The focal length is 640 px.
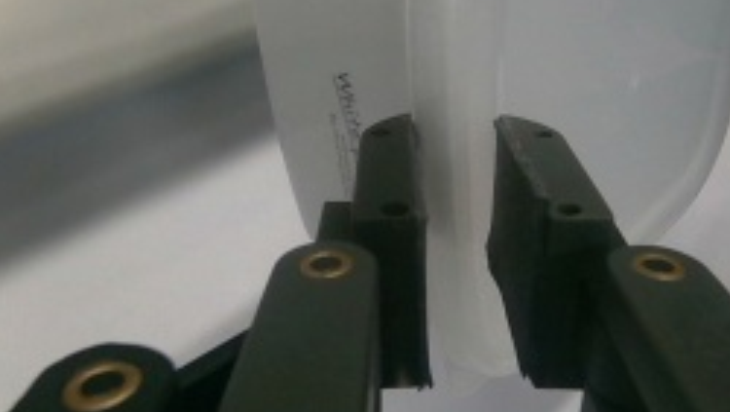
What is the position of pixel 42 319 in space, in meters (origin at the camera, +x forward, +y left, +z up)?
(0.198, 0.096, -0.034)

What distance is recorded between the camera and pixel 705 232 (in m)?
0.289

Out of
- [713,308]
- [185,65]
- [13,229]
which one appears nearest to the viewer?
[713,308]

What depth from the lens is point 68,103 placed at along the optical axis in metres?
0.229

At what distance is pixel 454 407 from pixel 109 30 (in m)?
0.188

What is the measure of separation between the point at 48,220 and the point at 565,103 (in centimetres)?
16.8

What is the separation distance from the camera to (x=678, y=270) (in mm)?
71

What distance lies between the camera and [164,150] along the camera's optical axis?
0.242 metres

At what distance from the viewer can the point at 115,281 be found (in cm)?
20.9

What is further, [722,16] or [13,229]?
[13,229]

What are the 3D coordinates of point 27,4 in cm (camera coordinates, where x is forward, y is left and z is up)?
(24.5, 12.6, 7.6)

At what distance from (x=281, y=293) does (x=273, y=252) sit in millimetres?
160

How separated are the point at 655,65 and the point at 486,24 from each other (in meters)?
0.086

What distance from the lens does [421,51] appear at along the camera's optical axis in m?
0.111

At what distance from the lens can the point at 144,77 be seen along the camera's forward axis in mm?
244

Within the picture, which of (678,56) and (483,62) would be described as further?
(678,56)

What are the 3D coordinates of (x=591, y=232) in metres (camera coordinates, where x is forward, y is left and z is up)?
(0.079, -0.029, -0.003)

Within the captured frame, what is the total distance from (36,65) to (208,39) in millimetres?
62

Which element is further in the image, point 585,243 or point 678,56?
point 678,56

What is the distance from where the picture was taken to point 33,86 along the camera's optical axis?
0.225 metres

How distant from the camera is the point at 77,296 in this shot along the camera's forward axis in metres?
0.204

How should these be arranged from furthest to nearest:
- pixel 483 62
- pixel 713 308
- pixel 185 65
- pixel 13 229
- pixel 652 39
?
pixel 185 65 → pixel 13 229 → pixel 652 39 → pixel 483 62 → pixel 713 308

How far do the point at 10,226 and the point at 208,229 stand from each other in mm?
61
